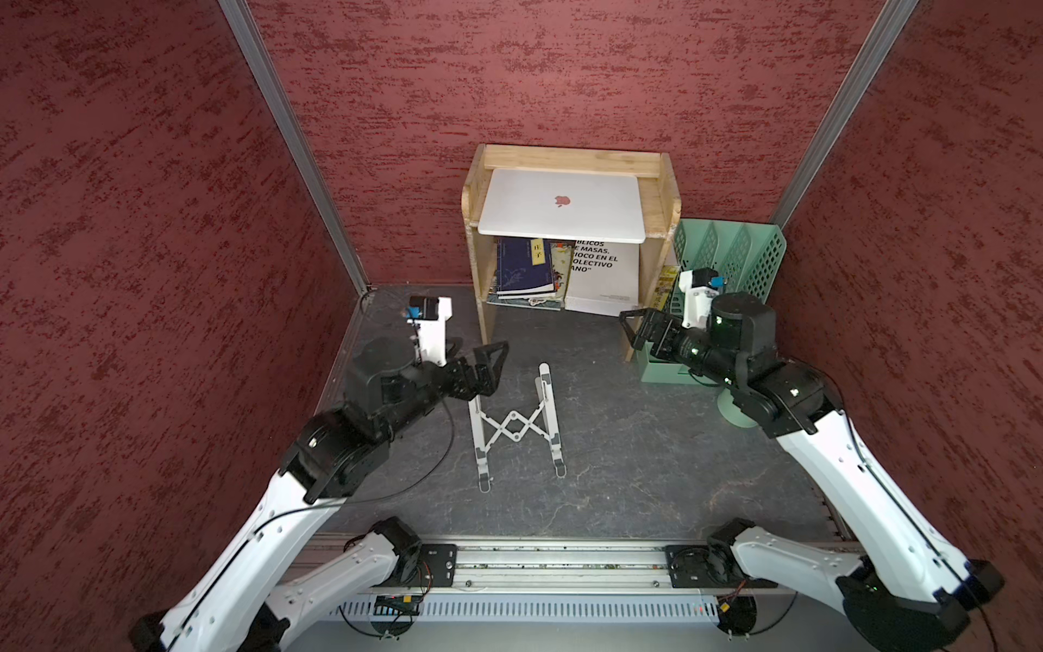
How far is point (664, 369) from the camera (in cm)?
97.7
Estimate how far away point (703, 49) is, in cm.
76.7
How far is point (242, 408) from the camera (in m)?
0.76
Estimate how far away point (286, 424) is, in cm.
90.0
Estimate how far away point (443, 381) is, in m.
0.51
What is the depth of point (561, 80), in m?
0.81
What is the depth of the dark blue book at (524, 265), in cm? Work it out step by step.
Opposite edges: (496, 265), (553, 265)
Actual size ≈ 13.9 cm
Apparent size = 553 − 496 = 57 px
Focal length ≈ 390 px
Depth = focal length × actual size ÷ apparent size = 390 × 13.9 ÷ 57 = 95.1 cm
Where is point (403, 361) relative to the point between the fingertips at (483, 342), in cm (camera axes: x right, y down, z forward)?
-6.0, 1.1, -19.5
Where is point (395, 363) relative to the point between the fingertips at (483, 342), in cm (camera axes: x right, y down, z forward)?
-6.7, 1.3, -19.9
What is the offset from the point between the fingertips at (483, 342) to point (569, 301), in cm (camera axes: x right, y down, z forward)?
15.7, -7.9, 27.0
